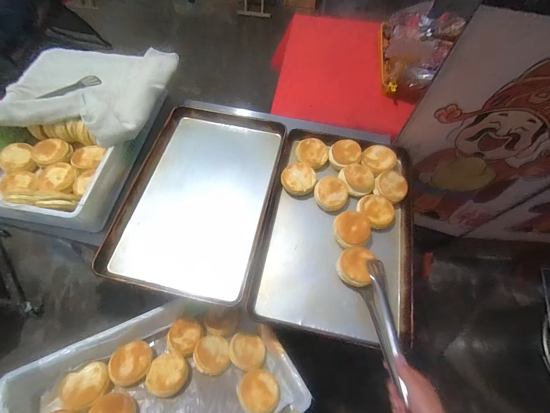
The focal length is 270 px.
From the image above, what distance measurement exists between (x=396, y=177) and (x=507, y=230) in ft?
2.714

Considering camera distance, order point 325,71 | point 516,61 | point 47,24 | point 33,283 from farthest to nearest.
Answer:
point 47,24 → point 33,283 → point 325,71 → point 516,61

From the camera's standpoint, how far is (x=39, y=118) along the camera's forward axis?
0.816m

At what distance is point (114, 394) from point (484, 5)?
1.176 m

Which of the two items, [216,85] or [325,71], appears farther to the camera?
[216,85]

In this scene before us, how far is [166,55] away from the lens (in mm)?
932

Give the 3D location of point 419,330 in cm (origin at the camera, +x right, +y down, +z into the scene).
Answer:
(77.9, 67.0, 146.5)

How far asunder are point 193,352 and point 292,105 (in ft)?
3.128

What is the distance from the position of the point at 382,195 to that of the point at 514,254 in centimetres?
108.5

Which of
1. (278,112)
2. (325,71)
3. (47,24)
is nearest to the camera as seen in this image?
(278,112)

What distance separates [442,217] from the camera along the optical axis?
1.170 meters

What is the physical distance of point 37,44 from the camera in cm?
187.4

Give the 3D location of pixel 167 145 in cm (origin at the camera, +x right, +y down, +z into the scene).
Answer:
(-34.9, -19.8, 88.5)

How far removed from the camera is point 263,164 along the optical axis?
90.7cm

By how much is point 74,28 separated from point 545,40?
264.5cm

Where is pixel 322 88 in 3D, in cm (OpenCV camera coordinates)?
(20.6, -51.1, 117.8)

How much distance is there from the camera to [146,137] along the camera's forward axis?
90.1 centimetres

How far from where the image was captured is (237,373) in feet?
2.504

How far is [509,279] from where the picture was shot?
4.702 ft

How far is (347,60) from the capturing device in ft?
4.217

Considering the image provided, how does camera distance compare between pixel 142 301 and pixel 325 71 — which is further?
pixel 142 301

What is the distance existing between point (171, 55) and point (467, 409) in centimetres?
202.3

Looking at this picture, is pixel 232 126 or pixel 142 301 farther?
pixel 142 301
